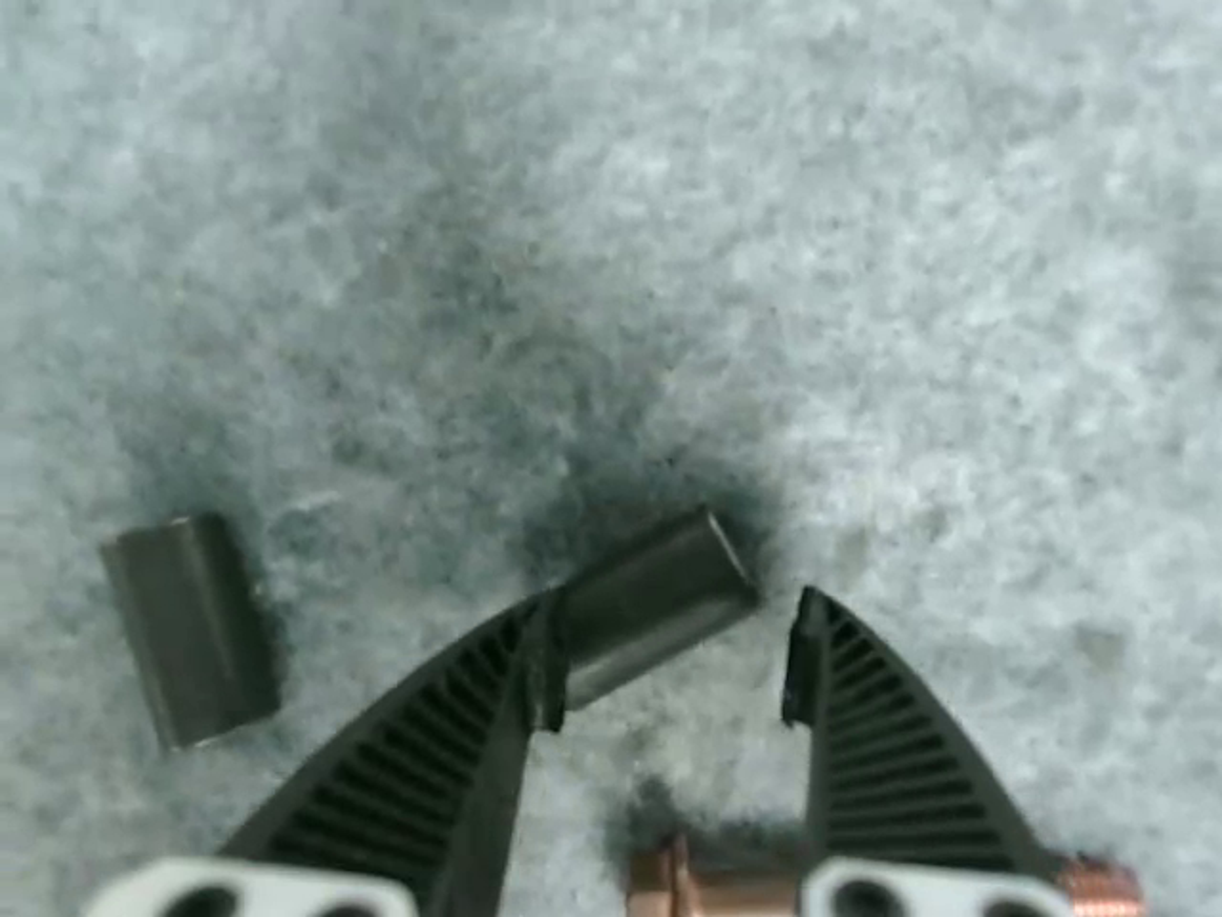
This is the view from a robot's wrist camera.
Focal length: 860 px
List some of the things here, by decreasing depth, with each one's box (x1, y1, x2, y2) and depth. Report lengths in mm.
dark gray cylinder: [101, 514, 279, 749], 127 mm
dark gray cylinder: [558, 508, 758, 711], 121 mm

